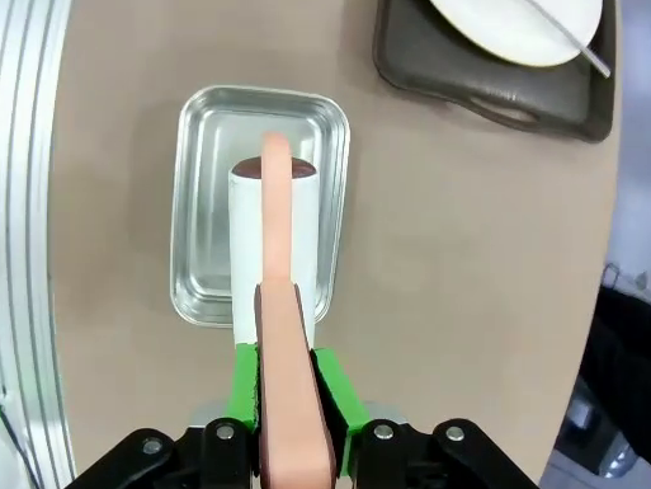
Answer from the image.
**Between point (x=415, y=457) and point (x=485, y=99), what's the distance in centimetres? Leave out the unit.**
39.1

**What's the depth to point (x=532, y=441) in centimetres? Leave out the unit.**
51.7

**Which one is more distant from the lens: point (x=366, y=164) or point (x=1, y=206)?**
point (x=1, y=206)

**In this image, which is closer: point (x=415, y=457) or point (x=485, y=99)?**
point (x=415, y=457)

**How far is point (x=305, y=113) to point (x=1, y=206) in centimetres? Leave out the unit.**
40.7

